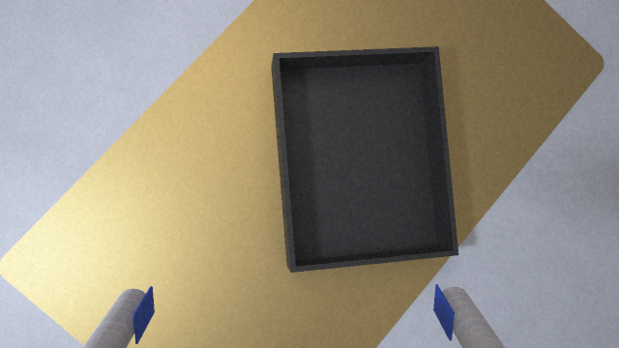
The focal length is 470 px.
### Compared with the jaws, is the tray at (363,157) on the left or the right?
right

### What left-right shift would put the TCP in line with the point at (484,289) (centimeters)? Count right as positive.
+19.3

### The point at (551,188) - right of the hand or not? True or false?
True.

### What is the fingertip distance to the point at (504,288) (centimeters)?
40.7

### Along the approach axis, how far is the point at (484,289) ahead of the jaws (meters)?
0.300

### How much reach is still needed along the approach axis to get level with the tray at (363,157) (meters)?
0.326

